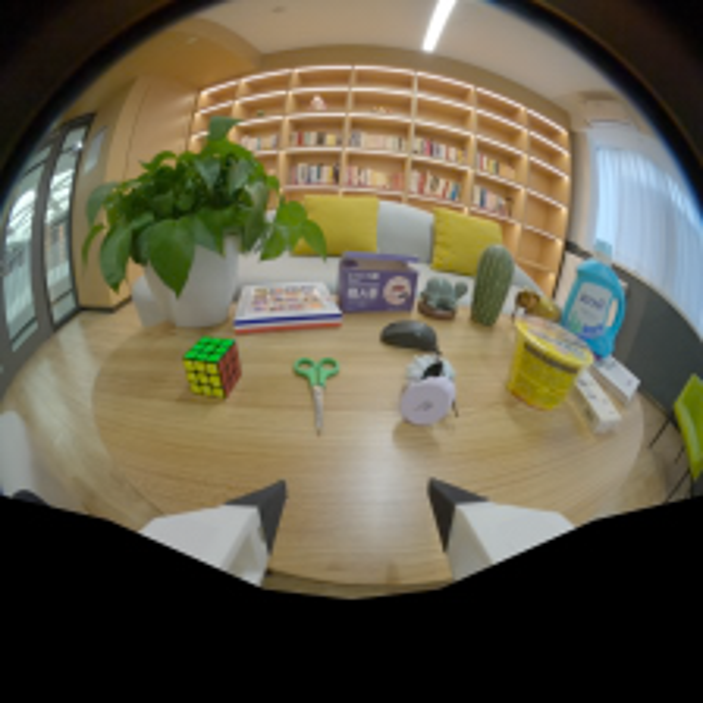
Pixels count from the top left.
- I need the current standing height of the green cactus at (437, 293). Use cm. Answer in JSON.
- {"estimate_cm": 7}
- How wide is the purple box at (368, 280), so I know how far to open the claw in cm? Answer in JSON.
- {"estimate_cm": 11}
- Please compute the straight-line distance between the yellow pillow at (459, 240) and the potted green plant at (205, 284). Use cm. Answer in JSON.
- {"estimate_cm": 123}
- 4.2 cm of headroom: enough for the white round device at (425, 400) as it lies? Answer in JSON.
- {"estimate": false}
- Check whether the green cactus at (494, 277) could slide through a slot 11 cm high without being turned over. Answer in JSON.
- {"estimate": false}
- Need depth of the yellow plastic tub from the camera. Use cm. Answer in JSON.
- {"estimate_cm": 28}
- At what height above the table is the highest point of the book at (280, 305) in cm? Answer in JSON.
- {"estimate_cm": 3}
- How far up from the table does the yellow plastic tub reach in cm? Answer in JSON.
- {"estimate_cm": 10}
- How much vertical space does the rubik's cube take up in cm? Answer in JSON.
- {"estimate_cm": 5}
